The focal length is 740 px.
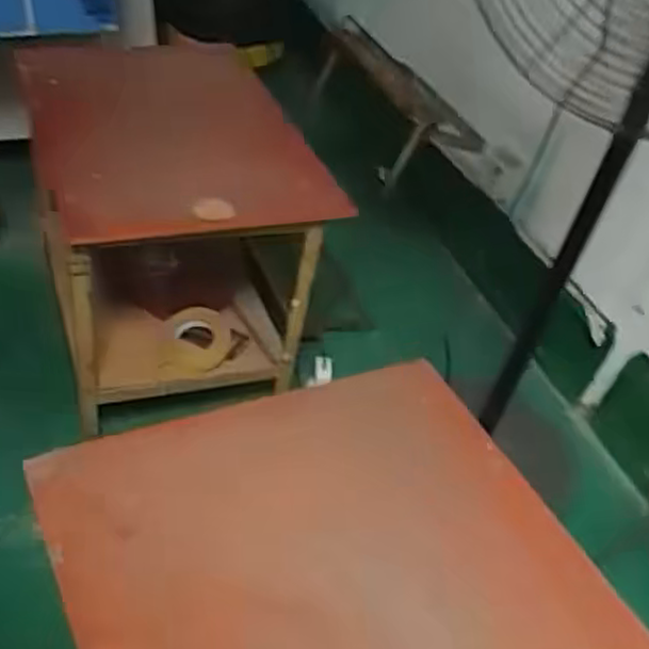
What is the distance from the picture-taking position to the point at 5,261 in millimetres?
1729

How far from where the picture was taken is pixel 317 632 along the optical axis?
67.5cm

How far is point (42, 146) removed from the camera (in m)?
1.384

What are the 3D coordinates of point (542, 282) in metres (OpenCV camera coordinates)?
(0.434, -0.077, 1.581)

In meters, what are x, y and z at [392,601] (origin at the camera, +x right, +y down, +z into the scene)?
(0.065, 0.268, 0.705)

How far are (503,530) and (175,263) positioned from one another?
92.2 centimetres

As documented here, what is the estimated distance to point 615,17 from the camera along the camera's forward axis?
0.957 metres

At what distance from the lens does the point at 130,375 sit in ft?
4.609

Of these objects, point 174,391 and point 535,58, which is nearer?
point 535,58

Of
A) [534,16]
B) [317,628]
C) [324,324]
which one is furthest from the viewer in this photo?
[324,324]

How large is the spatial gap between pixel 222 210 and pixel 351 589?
66.6cm

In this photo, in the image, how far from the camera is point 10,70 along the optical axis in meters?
1.414

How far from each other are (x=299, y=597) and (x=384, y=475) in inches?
6.63

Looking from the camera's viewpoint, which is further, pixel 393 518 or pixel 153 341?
pixel 153 341

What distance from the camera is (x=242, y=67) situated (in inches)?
57.25

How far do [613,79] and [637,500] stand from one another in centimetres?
91.5

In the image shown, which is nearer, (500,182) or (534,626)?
(534,626)

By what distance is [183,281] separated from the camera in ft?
4.982

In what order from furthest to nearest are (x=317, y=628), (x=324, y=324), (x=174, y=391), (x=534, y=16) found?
(x=324, y=324) > (x=174, y=391) > (x=534, y=16) > (x=317, y=628)

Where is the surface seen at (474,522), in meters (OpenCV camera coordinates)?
(0.159, 0.213, 0.799)

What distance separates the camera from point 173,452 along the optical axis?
0.784 meters

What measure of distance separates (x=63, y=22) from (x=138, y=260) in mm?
513

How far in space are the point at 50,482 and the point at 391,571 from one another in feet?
1.182
